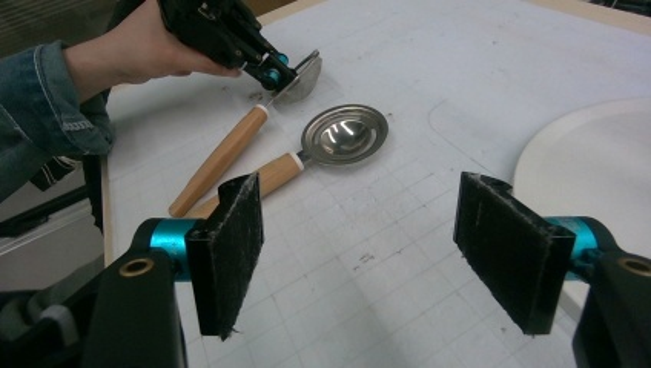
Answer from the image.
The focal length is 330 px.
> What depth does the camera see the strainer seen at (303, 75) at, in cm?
33.9 cm
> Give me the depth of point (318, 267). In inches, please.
8.5 in
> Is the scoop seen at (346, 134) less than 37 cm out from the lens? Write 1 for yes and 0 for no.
1
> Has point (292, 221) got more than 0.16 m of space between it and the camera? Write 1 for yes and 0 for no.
1
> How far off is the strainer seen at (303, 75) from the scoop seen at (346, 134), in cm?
9.8 cm
